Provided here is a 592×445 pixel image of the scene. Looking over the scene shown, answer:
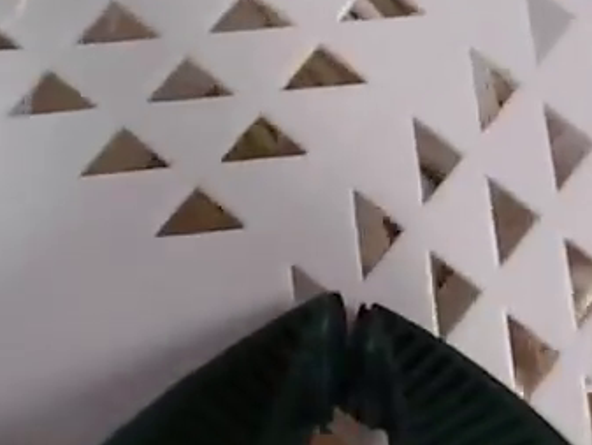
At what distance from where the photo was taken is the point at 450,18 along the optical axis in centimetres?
16.4

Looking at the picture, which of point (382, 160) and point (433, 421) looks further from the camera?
point (382, 160)

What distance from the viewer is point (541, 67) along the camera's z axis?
161 mm

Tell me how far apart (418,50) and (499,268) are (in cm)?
4.8

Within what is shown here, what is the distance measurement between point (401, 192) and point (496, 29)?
0.04 m

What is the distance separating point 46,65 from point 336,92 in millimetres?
54

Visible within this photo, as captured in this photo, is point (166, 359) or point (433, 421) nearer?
point (433, 421)

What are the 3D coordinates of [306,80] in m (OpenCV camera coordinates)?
(0.002, -0.028, 0.156)

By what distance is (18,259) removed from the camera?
0.15 m

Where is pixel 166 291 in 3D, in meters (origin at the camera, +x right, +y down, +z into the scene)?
(-0.023, 0.012, 0.145)

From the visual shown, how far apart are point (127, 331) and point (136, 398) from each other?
0.01 metres

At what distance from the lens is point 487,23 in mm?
164

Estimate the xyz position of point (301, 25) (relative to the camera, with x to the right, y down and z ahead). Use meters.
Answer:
(0.001, -0.039, 0.159)

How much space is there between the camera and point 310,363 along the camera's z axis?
11.8cm

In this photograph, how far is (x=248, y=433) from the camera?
0.329 ft

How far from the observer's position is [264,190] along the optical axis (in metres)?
0.15

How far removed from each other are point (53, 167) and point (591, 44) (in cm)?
11.1

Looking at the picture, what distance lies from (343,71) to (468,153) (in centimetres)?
3.0

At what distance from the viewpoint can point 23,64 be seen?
154 millimetres

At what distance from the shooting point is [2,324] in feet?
0.47
